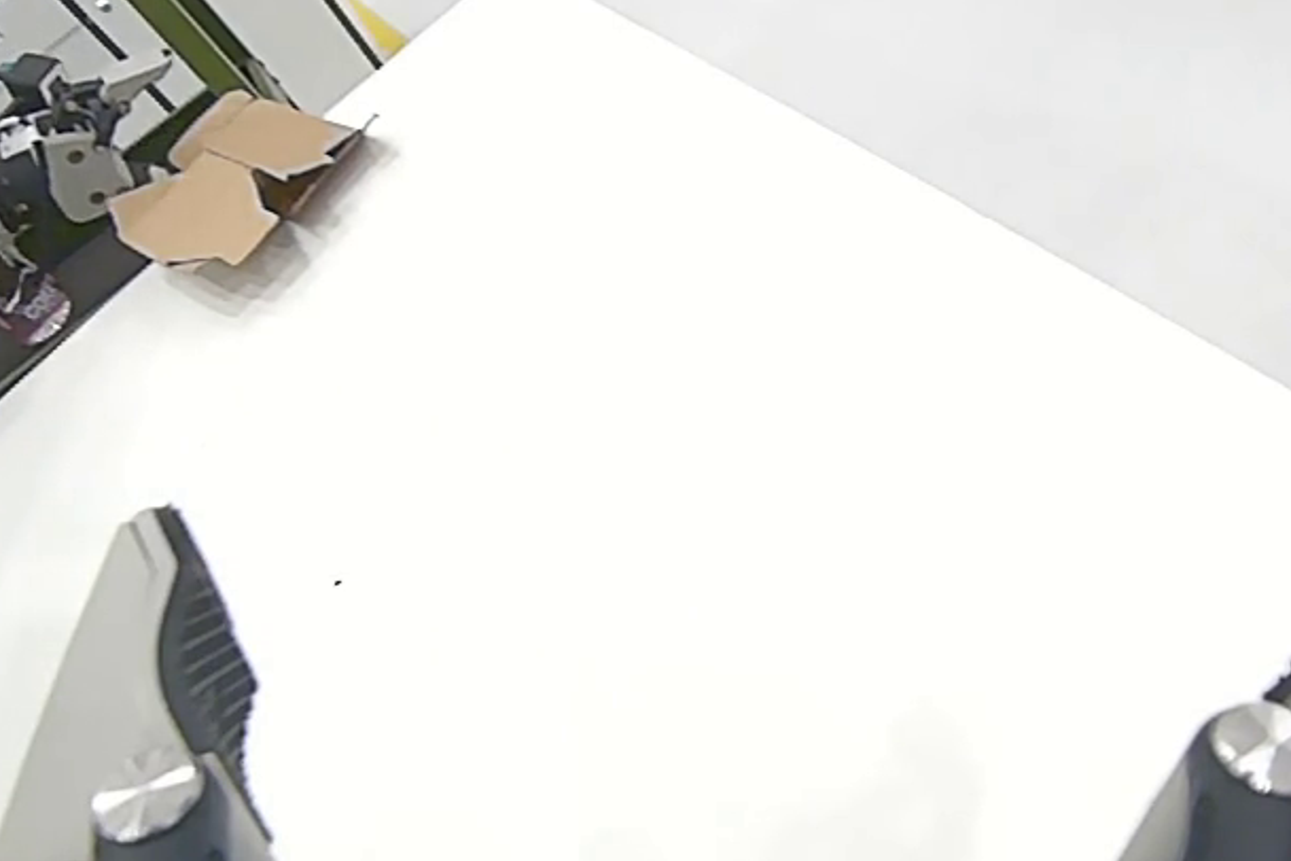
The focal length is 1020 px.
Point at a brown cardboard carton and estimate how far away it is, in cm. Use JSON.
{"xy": [249, 157], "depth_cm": 64.7}
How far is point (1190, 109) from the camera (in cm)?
122.9
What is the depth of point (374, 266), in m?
0.571
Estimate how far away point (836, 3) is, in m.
1.636
